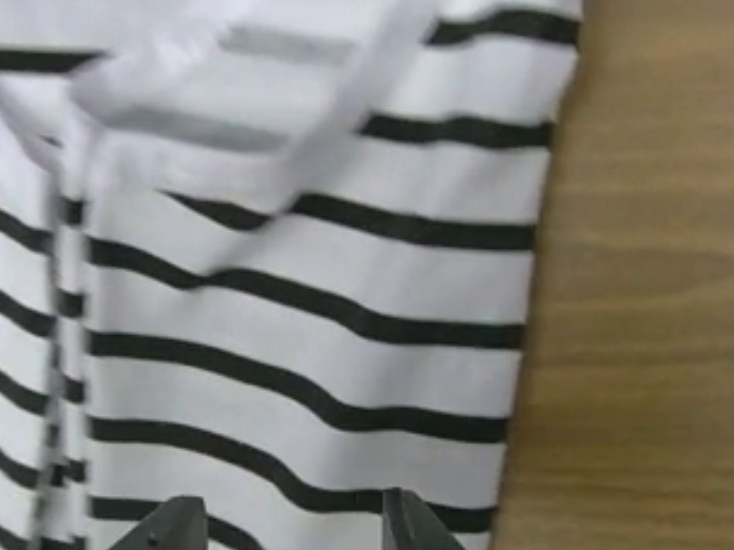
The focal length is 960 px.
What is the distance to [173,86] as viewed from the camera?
19.9cm

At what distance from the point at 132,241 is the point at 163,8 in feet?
0.154

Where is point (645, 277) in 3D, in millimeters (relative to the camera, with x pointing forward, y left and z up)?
(178, -51, -1)

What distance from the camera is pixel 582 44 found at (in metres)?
0.178

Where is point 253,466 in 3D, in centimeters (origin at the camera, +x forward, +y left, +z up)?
(19.8, 2.4, -4.0)

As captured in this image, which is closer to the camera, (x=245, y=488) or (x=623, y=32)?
(x=623, y=32)

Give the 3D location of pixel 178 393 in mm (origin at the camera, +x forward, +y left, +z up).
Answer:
(201, 40, -25)

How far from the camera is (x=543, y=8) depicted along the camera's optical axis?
0.580 feet

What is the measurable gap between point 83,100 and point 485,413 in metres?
0.105

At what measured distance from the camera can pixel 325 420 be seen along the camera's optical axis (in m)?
0.194

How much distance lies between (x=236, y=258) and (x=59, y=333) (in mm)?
46

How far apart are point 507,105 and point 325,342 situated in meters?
0.057

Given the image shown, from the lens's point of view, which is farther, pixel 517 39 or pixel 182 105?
pixel 182 105

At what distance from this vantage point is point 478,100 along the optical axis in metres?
0.180

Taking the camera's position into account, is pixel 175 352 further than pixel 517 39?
Yes

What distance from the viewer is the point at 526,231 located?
0.181 metres

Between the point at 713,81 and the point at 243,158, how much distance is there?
8.8 centimetres

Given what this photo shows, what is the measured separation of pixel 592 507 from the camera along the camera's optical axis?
0.184 metres

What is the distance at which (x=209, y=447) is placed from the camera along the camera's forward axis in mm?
200

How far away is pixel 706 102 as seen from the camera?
0.173 meters

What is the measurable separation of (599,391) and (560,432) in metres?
0.011
